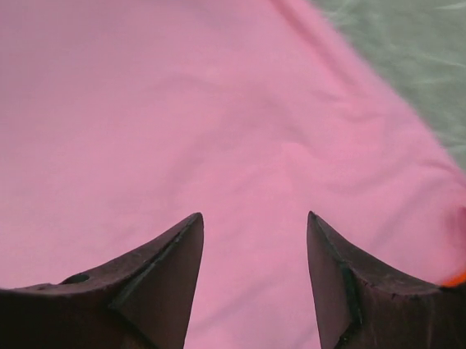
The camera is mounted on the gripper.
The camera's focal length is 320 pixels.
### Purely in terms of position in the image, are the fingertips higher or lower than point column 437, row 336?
The fingertips are higher in the image.

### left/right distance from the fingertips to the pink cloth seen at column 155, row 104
Should be 0.108 m to the left.

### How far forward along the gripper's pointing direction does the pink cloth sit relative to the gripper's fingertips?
It's 0.189 m.

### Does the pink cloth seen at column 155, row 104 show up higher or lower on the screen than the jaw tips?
The pink cloth seen at column 155, row 104 is higher in the camera image.

